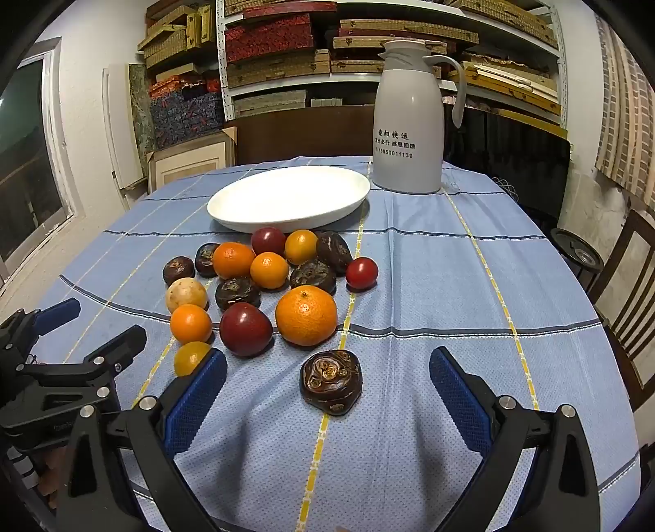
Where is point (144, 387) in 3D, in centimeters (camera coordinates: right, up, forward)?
(-15.6, -9.1, 15.6)

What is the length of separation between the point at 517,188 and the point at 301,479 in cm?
148.0

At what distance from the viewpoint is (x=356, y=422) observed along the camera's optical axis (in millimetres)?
141

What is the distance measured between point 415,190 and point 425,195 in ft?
0.07

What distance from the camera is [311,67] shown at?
0.88 metres

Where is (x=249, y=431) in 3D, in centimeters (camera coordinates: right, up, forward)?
(-5.2, -9.9, 13.6)

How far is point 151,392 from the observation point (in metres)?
0.15

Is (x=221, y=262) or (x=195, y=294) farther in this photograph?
(x=221, y=262)

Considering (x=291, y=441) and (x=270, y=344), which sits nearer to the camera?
(x=291, y=441)

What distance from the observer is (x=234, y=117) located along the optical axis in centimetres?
108.8

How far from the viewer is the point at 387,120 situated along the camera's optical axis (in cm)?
37.0

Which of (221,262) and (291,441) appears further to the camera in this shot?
(221,262)

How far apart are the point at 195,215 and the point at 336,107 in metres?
0.96

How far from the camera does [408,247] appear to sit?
0.29m

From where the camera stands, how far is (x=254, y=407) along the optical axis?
150 millimetres

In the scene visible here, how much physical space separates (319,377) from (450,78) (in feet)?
4.57

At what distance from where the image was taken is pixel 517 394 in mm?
135
